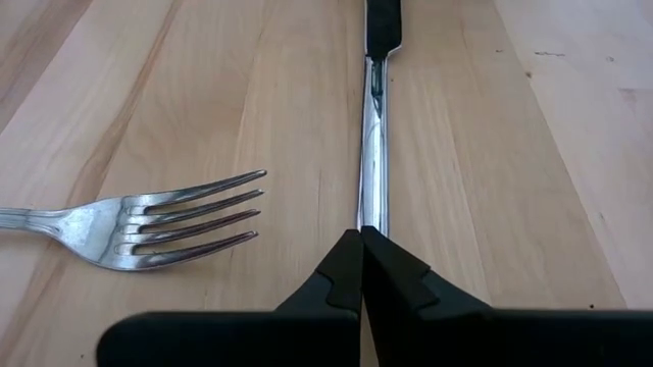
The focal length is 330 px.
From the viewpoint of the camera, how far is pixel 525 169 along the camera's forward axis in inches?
4.84

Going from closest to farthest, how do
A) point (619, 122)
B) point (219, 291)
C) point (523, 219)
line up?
point (219, 291)
point (523, 219)
point (619, 122)

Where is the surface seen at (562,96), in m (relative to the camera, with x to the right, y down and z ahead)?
(0.102, -0.038, 0.140)

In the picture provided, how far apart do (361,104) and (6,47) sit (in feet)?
0.488

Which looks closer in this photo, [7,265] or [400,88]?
[7,265]

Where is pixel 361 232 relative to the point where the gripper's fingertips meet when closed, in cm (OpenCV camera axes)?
(0.0, -0.4, -0.8)

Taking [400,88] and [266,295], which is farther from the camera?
[400,88]

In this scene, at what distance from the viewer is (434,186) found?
4.39 inches

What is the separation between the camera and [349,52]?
0.462 ft

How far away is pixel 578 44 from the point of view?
0.156m

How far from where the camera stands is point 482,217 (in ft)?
0.368

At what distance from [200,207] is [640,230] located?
15.0 cm

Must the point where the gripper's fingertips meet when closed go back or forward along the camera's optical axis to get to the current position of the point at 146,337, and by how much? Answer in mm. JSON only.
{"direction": "back", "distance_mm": 75}

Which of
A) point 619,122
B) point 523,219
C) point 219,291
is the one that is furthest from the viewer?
point 619,122

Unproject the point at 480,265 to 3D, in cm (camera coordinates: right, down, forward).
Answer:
(4.9, 2.6, 10.5)

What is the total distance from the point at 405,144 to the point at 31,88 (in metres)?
0.146

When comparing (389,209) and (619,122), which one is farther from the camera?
(619,122)

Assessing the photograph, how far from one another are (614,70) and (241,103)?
16.8cm

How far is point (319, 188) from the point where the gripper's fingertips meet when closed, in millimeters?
22

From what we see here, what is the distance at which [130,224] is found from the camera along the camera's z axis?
0.321ft

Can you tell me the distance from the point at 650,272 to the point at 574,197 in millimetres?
31

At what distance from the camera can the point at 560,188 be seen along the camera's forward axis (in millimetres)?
120

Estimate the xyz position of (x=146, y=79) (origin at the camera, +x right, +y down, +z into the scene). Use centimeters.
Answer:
(-7.4, -4.4, 13.4)

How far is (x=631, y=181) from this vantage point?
0.123 m

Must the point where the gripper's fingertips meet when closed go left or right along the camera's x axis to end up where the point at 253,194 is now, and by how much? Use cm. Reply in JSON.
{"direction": "left", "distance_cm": 3.4}

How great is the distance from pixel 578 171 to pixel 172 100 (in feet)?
0.522

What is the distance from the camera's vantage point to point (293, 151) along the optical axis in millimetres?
116
